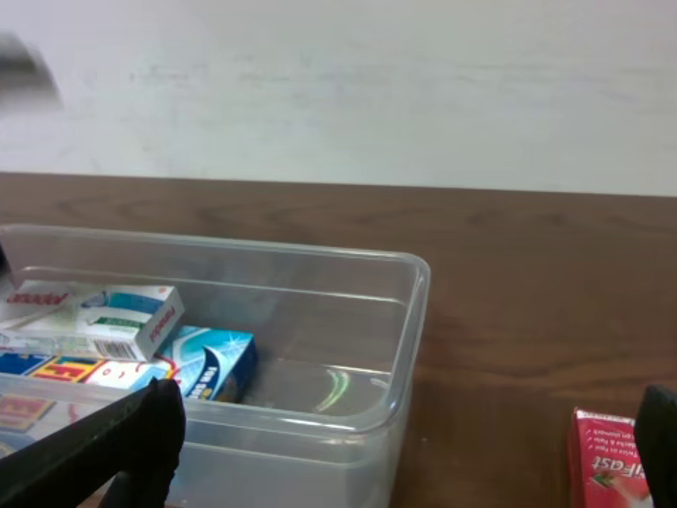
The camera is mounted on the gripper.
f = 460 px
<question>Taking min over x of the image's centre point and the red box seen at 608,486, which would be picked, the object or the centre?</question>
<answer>The centre</answer>
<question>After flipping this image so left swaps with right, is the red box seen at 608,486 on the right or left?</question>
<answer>Left</answer>
